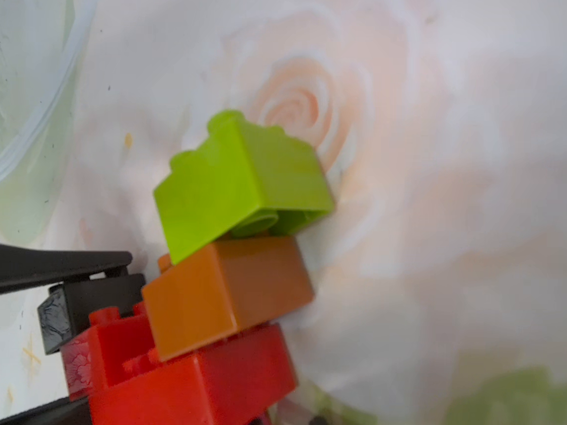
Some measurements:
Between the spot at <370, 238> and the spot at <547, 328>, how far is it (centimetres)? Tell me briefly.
As the crow flies, the spot at <547, 328> to the spot at <370, 238> is 4.1cm.
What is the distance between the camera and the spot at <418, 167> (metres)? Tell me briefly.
Along the camera's viewing axis, the spot at <418, 167> is 0.082m out.
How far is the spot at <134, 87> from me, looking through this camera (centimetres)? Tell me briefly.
The z-distance from the camera to the spot at <134, 87> is 15.4cm.
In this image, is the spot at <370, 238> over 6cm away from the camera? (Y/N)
Y
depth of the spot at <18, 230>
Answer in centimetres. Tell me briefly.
Relative to the camera, the spot at <18, 230> sits at a depth of 24.7cm.
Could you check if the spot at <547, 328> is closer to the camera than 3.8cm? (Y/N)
N
